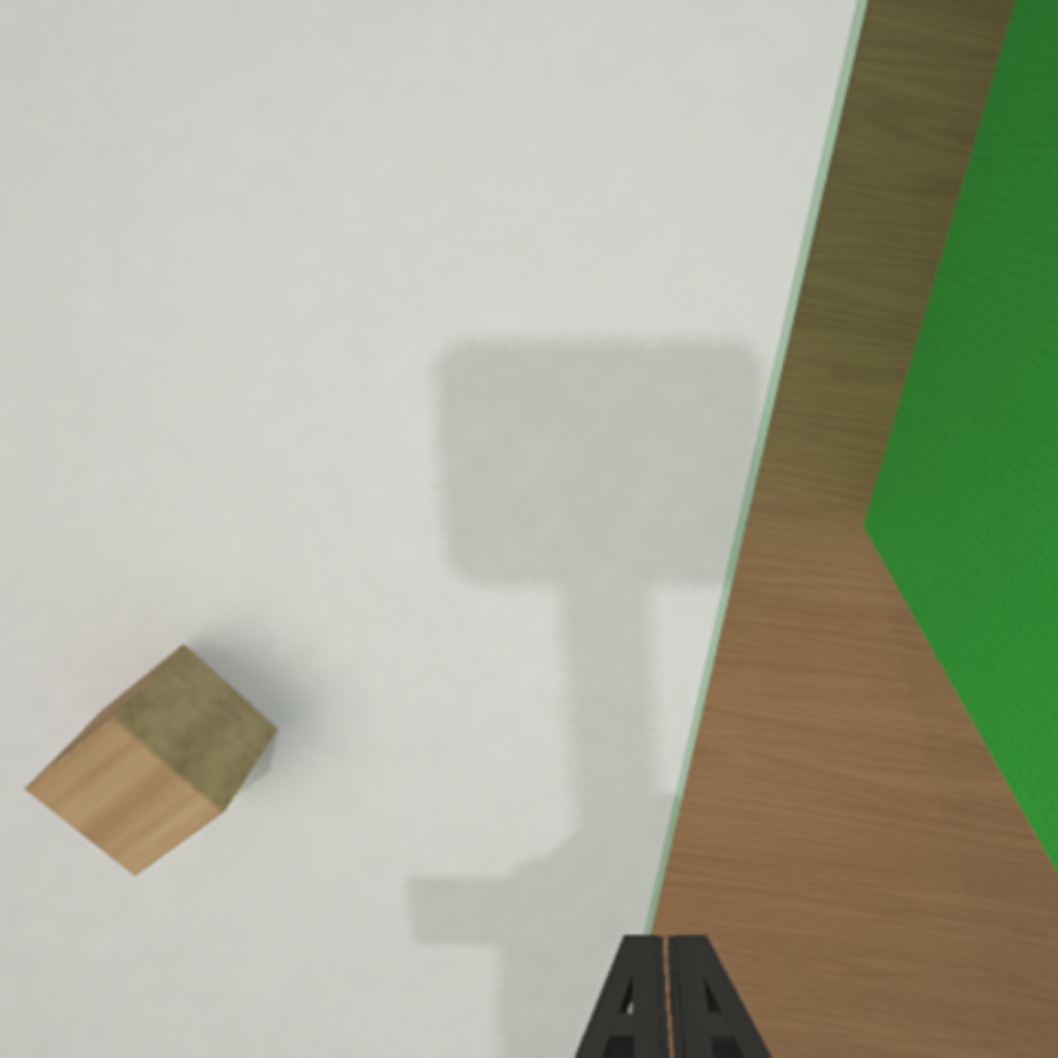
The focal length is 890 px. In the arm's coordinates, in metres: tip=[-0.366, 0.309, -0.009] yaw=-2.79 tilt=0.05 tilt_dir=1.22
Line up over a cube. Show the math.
Cube: at (155, 761)
Going straight down, the gripper lands at: (660, 686)
Error right in the image ≈ -0.093 m
Error up in the image ≈ -0.002 m
Image right, in the arm's axes = (cos(yaw), sin(yaw)) = (cos(-2.79), sin(-2.79)) = (-0.939, -0.344)
Image up, in the arm's axes = (-sin(yaw), cos(yaw)) = (0.344, -0.939)
Move = error right * image right + error up * image up = -0.093 * (-0.939, -0.344) + (-0.002) * (0.344, -0.939) = (0.087, 0.034) m
Goal = tip + move = (-0.366, 0.309) + (0.087, 0.034) = (-0.279, 0.343) m
Distance to move = sqrt(0.087^2 + 0.034^2) = 0.093 m
Lined up already (within 0.02 m)? 0.093 >= 0.02, so no
